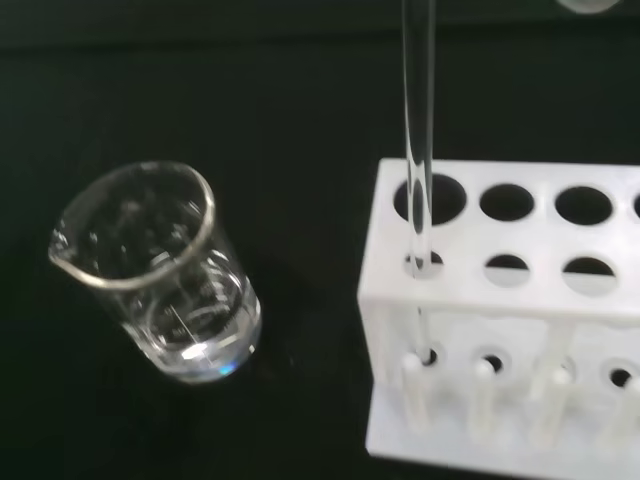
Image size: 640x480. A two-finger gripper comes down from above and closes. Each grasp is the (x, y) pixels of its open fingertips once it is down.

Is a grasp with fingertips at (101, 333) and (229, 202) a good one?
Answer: Yes

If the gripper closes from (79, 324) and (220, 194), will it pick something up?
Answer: Yes

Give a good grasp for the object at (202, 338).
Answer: [[64, 314], [239, 209]]

